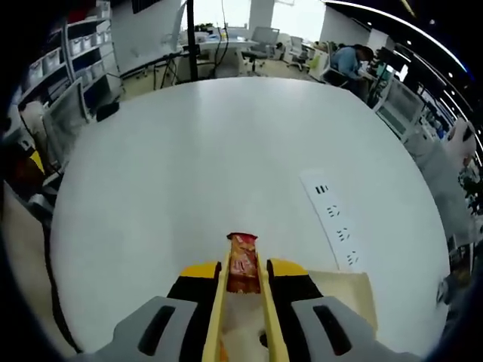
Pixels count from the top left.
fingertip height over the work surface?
68mm
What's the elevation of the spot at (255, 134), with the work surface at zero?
0mm
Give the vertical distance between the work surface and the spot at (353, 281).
20mm
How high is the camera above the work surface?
204mm
